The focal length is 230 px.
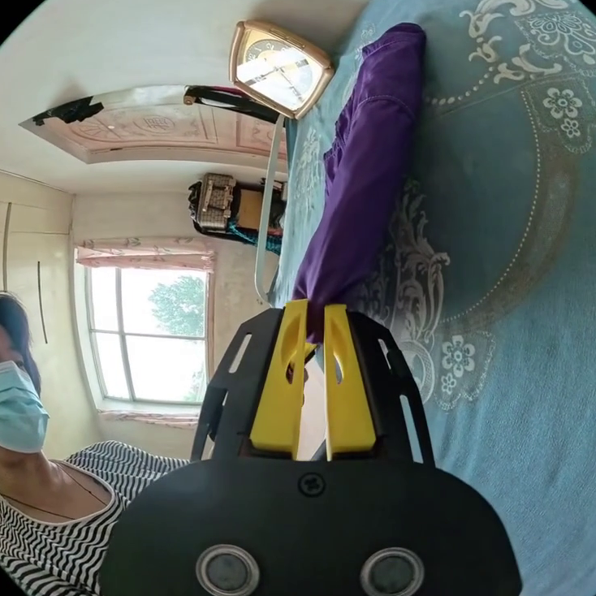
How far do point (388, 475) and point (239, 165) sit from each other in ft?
8.449

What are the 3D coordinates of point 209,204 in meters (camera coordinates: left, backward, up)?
(0.997, -2.348, 1.041)

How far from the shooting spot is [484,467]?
0.140m

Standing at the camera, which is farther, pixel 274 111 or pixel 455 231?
pixel 274 111

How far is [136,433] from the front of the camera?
3399 mm

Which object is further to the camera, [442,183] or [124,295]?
[124,295]

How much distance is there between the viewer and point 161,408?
3766mm

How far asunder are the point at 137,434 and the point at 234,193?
4.626m

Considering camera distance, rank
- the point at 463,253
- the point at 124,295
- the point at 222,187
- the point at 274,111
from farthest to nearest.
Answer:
the point at 124,295, the point at 222,187, the point at 274,111, the point at 463,253

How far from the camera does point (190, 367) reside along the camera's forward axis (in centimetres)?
387.4

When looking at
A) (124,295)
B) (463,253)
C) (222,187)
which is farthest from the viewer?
(124,295)

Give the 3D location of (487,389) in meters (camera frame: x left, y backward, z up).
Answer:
(-0.187, -0.167, -0.089)

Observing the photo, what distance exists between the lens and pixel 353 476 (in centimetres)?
4.4

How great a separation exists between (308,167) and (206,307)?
3.232 m

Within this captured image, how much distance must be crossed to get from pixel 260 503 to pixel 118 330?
4.786 metres

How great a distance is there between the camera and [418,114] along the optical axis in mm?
257

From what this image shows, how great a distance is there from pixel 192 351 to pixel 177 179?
281.2 centimetres

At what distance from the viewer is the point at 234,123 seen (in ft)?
4.749

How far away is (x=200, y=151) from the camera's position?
196.0 centimetres

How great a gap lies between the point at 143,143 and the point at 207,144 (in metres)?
0.686

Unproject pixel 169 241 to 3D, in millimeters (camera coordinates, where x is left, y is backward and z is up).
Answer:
(1945, -3125, 858)

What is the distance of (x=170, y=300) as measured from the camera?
3.554m

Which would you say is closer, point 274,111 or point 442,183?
point 442,183
